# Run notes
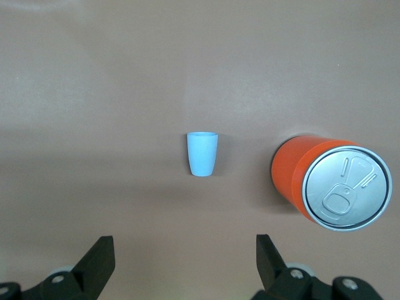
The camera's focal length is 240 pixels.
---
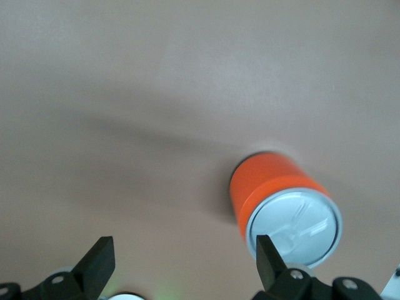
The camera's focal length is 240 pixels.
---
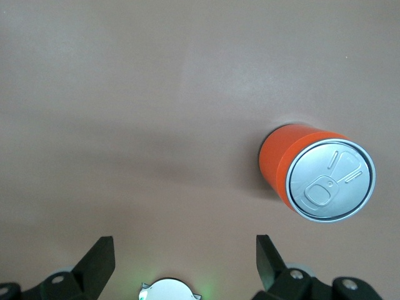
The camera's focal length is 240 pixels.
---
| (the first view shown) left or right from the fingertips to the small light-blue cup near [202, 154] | Right |
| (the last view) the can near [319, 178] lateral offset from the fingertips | Right by 234 mm |
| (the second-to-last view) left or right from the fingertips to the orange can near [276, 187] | Right |
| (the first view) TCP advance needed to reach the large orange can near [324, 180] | 286 mm |
